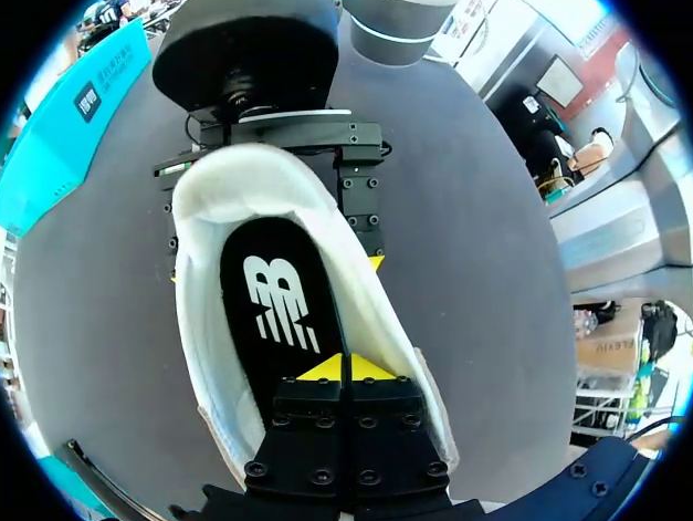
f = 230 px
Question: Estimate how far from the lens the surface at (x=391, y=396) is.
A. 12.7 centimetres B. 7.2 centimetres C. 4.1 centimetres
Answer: B. 7.2 centimetres

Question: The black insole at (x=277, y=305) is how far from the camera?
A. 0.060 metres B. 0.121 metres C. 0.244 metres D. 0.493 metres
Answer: B. 0.121 metres

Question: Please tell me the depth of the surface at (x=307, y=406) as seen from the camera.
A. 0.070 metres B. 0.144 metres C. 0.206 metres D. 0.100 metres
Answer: A. 0.070 metres

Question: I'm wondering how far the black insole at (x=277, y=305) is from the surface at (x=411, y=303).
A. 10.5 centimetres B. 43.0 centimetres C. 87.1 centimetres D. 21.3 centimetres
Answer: A. 10.5 centimetres

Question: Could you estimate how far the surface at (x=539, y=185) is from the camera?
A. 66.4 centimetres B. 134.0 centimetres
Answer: B. 134.0 centimetres

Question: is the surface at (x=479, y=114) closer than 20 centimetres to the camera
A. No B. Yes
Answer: A. No

